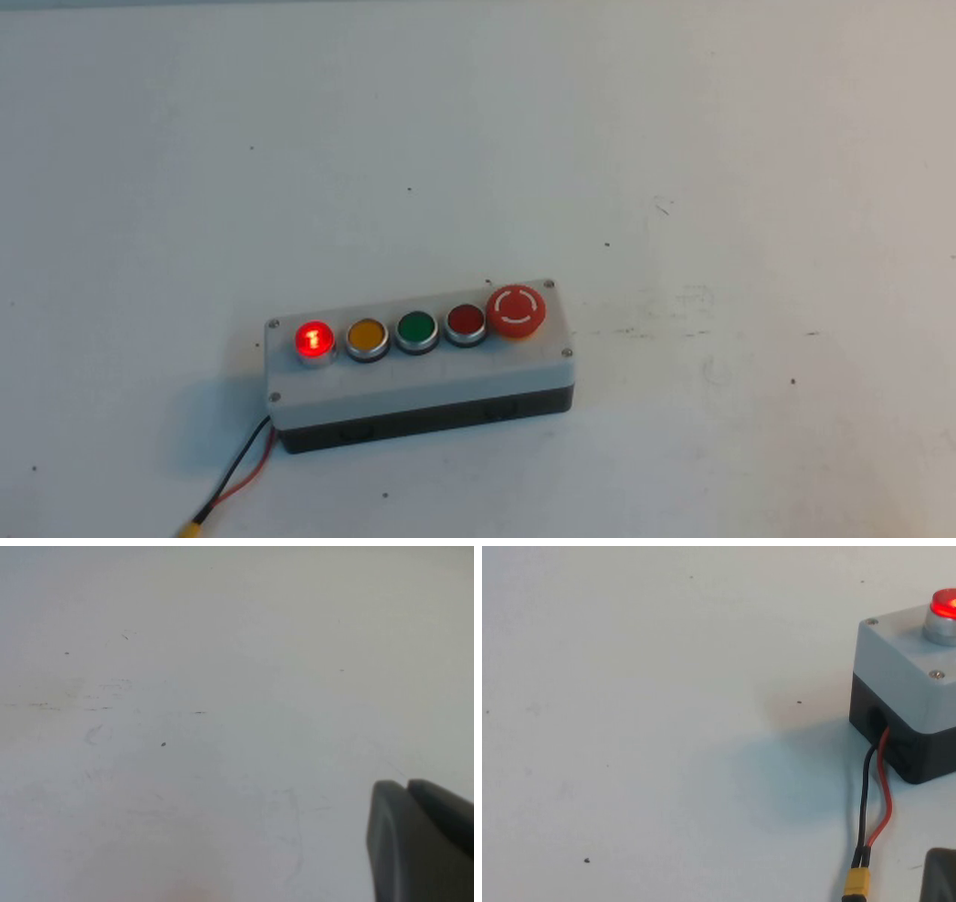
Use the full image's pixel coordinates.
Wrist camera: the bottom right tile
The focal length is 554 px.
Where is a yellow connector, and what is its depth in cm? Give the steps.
Location: (860, 882)
Opposite edges: (846, 881), (869, 882)
Size in the image = sqrt((869 - 846)^2 + (882 - 881)^2) = 23 px
Real size: about 1.0 cm
Depth = focal length * real size / size in the image = 554 * 1.0 / 23 = 24.1 cm
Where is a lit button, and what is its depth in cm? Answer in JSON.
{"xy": [954, 606], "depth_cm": 27.3}
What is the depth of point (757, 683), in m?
0.387
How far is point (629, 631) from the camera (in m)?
0.457
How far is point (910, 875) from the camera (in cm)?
25.7
